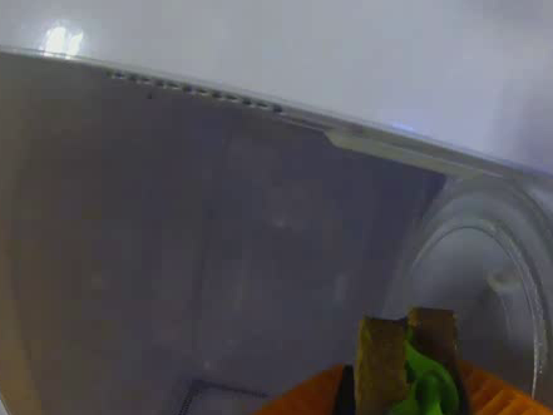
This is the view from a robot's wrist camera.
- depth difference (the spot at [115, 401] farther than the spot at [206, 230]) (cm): 6.6
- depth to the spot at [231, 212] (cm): 37.7
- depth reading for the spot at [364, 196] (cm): 34.7
